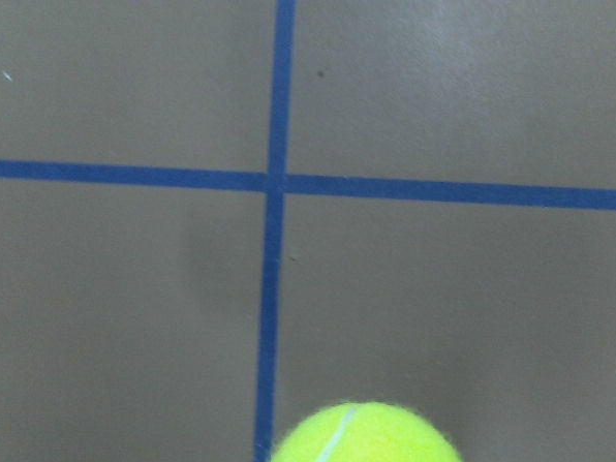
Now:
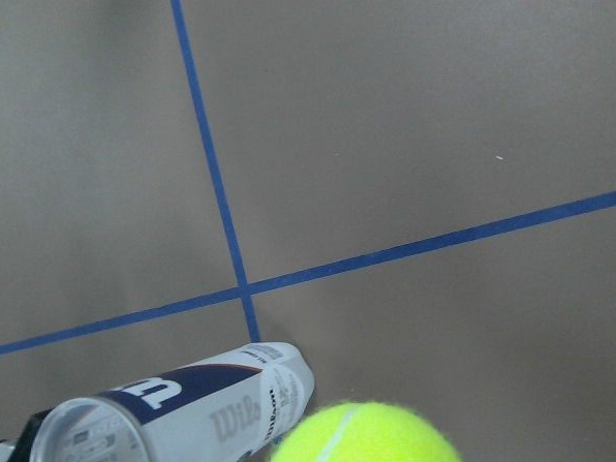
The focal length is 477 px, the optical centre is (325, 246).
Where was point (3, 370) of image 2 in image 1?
out of view
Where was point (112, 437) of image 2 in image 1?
out of view
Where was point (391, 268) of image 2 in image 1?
out of view
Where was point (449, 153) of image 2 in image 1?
out of view
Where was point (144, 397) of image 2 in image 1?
out of view
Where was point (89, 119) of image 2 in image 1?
out of view
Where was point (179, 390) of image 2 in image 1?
out of view
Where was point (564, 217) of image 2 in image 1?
[61, 183]
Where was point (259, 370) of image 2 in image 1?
out of view
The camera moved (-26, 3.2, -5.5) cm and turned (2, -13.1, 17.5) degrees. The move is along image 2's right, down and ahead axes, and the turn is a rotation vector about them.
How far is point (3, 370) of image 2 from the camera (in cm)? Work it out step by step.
In image 1: out of view, so can't triangulate
Depth by eye: about 54.0 cm
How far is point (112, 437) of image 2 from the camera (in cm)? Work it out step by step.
In image 1: out of view, so can't triangulate
Depth by eye: about 28.8 cm
